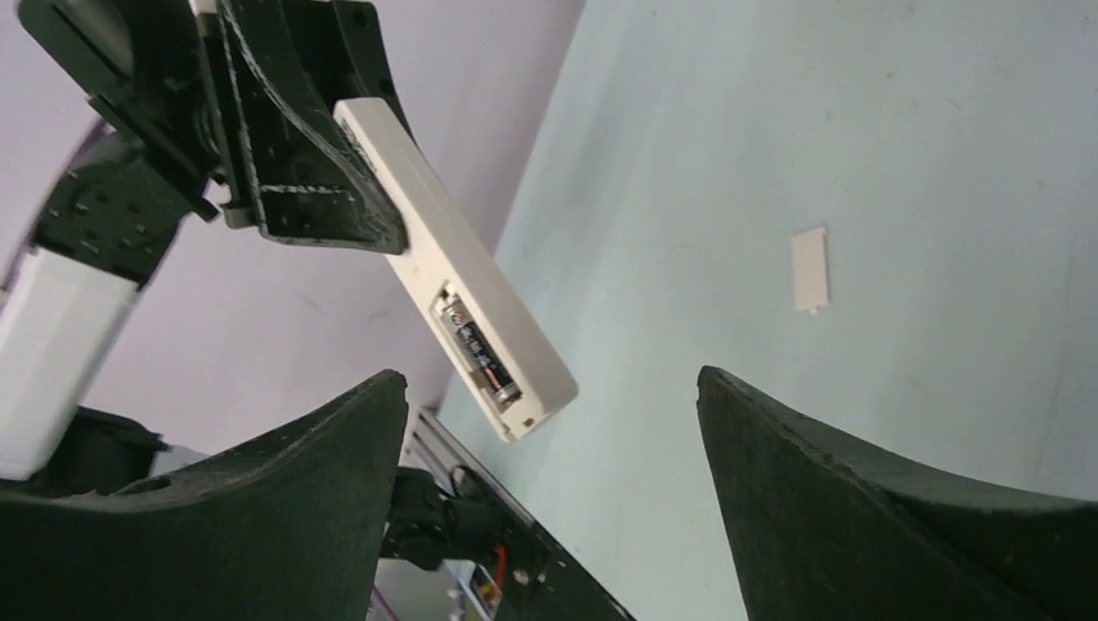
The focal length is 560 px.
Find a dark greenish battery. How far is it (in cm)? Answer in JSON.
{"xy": [490, 369], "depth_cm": 20.0}
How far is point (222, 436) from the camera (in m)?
0.747
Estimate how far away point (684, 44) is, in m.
0.608
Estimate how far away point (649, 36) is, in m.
0.669
